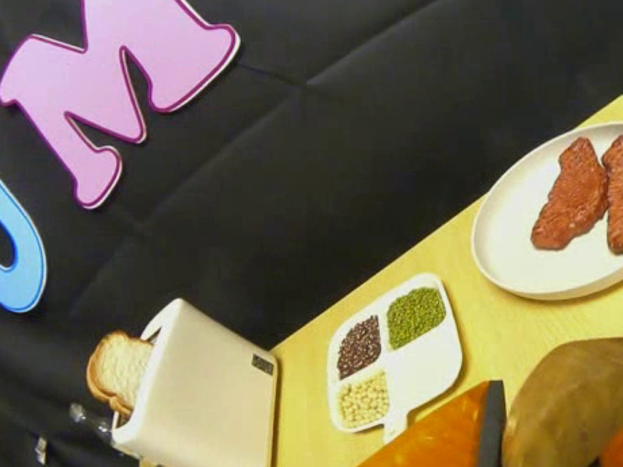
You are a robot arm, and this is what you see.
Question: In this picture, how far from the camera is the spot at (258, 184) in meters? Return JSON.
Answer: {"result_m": 0.589}

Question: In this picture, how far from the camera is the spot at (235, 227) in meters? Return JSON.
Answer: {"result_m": 0.614}

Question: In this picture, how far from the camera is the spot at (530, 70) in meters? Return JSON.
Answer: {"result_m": 0.517}

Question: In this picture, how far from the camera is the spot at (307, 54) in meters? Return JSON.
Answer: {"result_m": 0.525}

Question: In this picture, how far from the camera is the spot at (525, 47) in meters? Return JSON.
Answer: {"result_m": 0.504}

